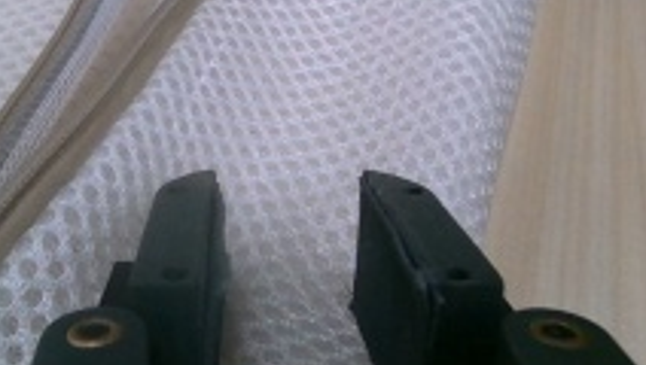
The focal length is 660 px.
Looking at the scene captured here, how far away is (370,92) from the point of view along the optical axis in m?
0.129

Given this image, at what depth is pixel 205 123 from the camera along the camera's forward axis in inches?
4.37

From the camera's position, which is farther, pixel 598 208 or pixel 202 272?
pixel 598 208

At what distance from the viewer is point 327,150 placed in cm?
11.5

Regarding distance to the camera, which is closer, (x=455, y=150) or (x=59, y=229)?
(x=59, y=229)

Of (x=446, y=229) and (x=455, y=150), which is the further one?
(x=455, y=150)

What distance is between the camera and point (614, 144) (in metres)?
0.154

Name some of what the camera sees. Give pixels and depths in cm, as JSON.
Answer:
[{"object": "zipper", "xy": [71, 77], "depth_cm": 10.9}]

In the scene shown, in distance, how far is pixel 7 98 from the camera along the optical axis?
0.102 m

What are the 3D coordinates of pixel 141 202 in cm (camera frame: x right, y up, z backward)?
(-2.7, -0.3, -9.5)

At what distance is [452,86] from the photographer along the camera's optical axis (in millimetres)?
144

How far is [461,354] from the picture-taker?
0.074 metres

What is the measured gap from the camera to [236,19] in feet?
0.444

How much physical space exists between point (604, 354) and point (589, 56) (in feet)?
0.375

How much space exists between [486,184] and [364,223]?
0.049 meters

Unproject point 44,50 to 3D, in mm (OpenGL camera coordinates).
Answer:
(-50, 24, -112)

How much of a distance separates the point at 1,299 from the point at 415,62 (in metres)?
0.098

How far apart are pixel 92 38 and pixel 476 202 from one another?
79mm
